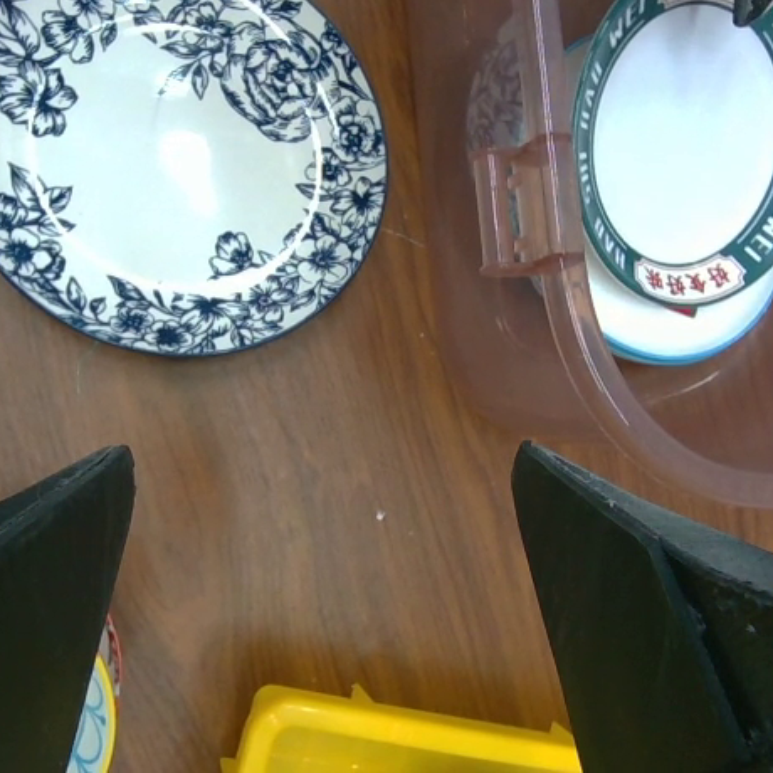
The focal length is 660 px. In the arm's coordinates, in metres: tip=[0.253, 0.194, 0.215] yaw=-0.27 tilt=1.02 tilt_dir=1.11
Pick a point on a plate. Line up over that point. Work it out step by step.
Plate: at (167, 135)
Where the gripper would land: (210, 457)
Gap right in the picture ≈ -0.027 m
Gap up in the picture ≈ 0.167 m
Picture right, in the arm's axes = (cos(yaw), sin(yaw)) = (cos(-0.27), sin(-0.27)) = (0.964, -0.267)
Picture up, in the arm's axes = (-sin(yaw), cos(yaw)) = (0.267, 0.964)
Move = gap right · picture right + gap up · picture up = -0.027 · (0.964, -0.267) + 0.167 · (0.267, 0.964) = (0.019, 0.168) m
New position = tip + move = (0.253, 0.194) + (0.019, 0.168) = (0.272, 0.362) m
Length of the move = √(0.019² + 0.168²) = 0.169 m
Lined up before the move (within 0.02 m)? 0.169 ≥ 0.02, so no
